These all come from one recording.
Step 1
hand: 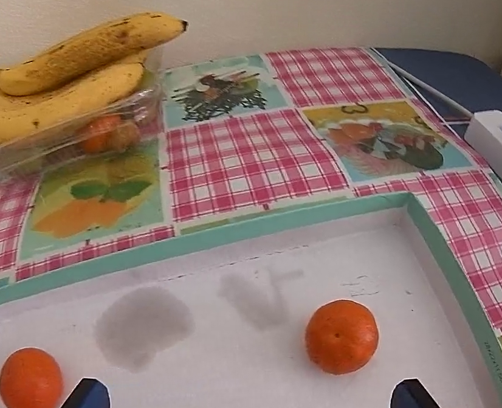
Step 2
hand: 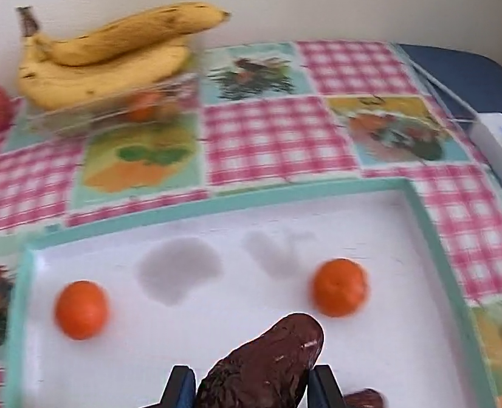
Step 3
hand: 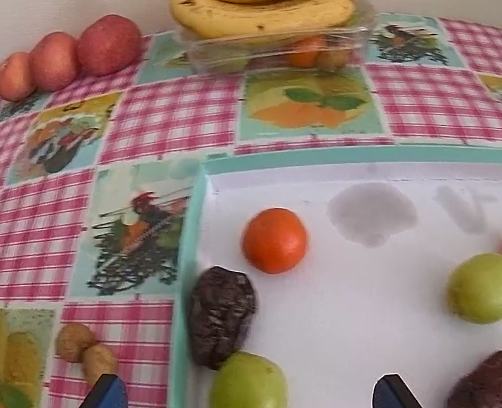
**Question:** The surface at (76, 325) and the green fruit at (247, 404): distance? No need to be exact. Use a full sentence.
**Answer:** The surface at (76, 325) and the green fruit at (247, 404) sit about 12 centimetres from each other.

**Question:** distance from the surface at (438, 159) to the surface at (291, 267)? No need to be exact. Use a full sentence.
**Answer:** Measured in 3D, the distance from the surface at (438, 159) to the surface at (291, 267) is 13 centimetres.

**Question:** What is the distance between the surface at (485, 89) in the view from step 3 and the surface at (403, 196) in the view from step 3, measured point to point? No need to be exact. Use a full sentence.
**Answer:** The surface at (485, 89) in the view from step 3 and the surface at (403, 196) in the view from step 3 sit about 19 centimetres from each other.

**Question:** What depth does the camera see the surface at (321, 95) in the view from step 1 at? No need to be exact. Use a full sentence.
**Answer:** Along the camera's viewing axis, the surface at (321, 95) in the view from step 1 is 36 centimetres out.

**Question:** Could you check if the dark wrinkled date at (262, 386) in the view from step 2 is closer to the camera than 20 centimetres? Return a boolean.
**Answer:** true

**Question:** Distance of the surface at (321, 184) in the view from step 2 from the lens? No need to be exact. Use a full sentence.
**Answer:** The camera sees the surface at (321, 184) in the view from step 2 at a depth of 26 centimetres.

